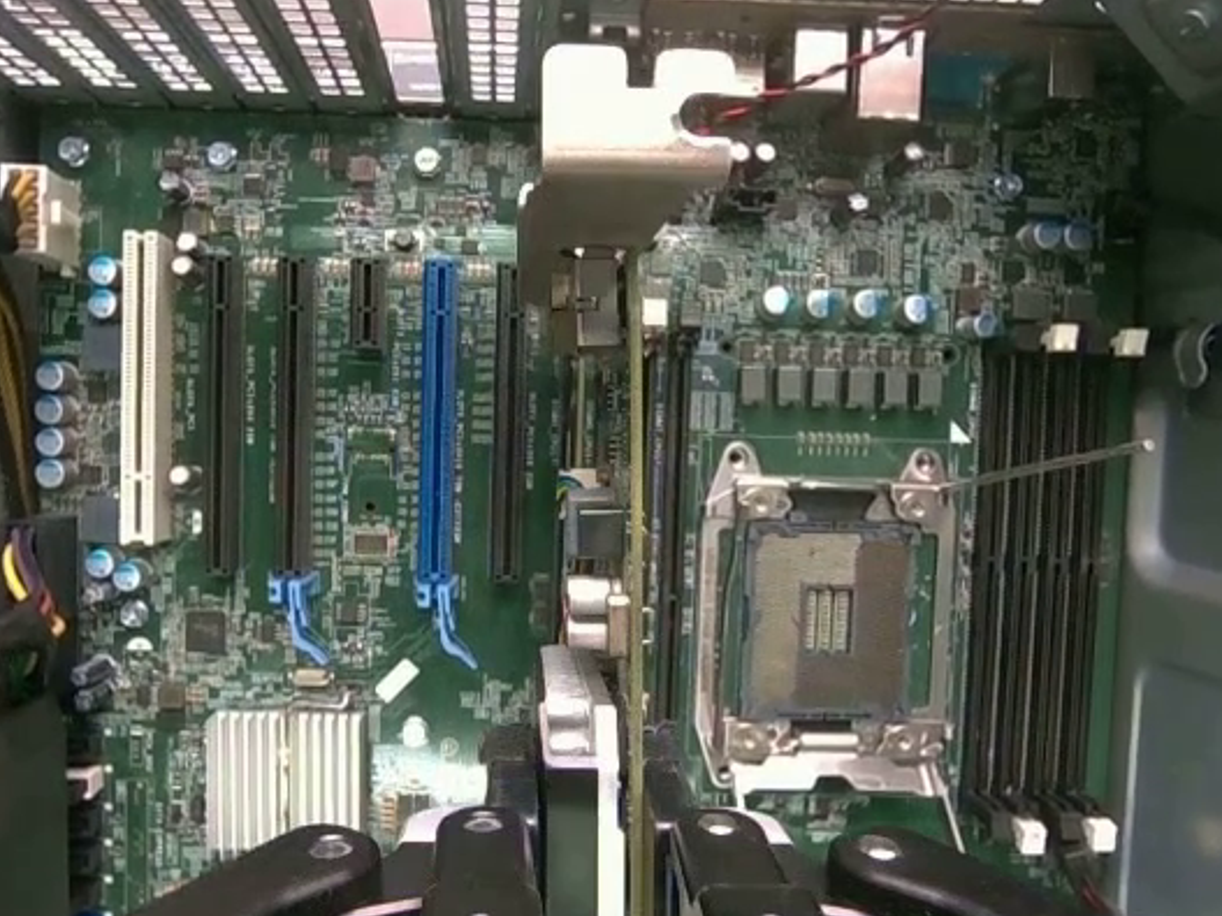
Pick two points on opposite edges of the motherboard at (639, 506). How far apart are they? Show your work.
Real size ≈ 31.5 cm
Opposite edges: (54, 511), (1119, 503)
Apparent size = √((1119 − 54)² + (511 − 503)²) = 1065 px
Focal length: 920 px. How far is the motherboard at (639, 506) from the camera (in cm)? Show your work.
Depth = focal length × real size / apparent size = 920 × 31.5 / 1065 = 27.2 cm
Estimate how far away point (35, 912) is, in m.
0.229
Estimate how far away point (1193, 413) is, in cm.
25.4
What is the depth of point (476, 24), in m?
0.203
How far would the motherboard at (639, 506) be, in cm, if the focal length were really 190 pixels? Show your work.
Depth = focal length × real size / apparent size = 190 × 31.5 / 1065 = 5.6 cm
